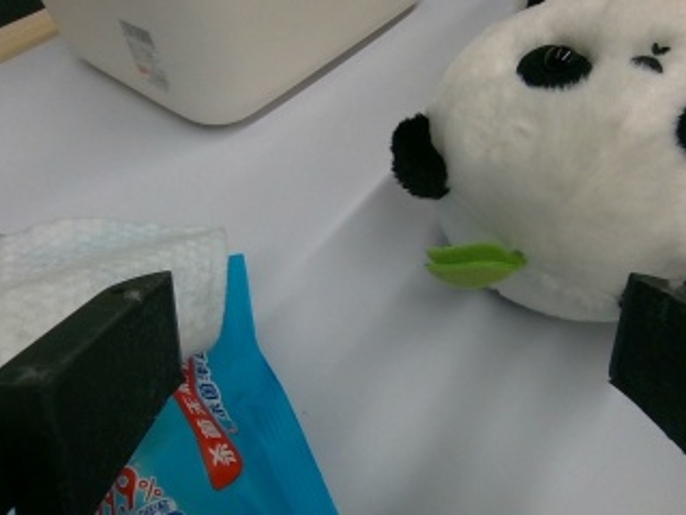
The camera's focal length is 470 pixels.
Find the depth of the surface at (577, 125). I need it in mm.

I'd say 144 millimetres.

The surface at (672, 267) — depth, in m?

The camera is 0.149 metres from the surface at (672, 267).

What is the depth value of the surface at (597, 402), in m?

It's roughly 0.184 metres from the lens.

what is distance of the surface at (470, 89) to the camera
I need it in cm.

Its depth is about 17.0 centimetres.

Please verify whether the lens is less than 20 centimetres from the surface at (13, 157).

No

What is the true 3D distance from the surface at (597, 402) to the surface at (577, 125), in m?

Looks like 0.111 metres.

